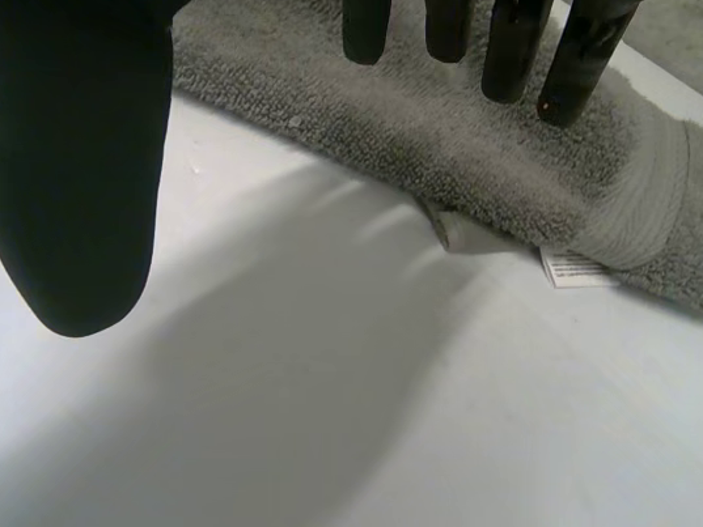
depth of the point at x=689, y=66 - 58.8 cm
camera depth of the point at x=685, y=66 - 59.1 cm
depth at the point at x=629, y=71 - 56.3 cm
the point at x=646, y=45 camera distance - 60.5 cm
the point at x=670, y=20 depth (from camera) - 58.1 cm
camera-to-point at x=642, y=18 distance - 59.6 cm
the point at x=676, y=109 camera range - 54.7 cm
